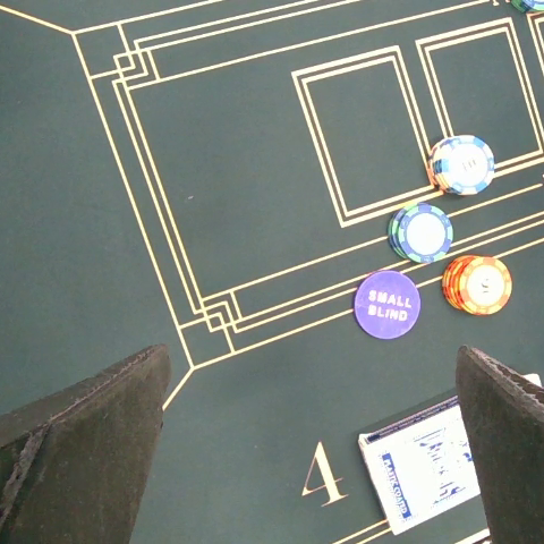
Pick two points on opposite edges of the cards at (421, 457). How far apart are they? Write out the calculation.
Physical size ≈ 7.0 cm
Edge pixels: (405, 419), (444, 512)
Size in pixels = √((444 − 405)² + (512 − 419)²) = 101 px
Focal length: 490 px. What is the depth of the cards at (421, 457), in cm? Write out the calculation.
Distance = focal length × physical size ÷ size in pixels = 490 × 7.0 ÷ 101 = 34.0 cm
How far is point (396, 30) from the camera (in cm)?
33.6
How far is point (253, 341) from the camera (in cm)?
32.1
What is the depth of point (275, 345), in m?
0.32
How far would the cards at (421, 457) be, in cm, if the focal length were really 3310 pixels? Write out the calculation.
Distance = focal length × physical size ÷ size in pixels = 3310 × 7.0 ÷ 101 = 229.4 cm
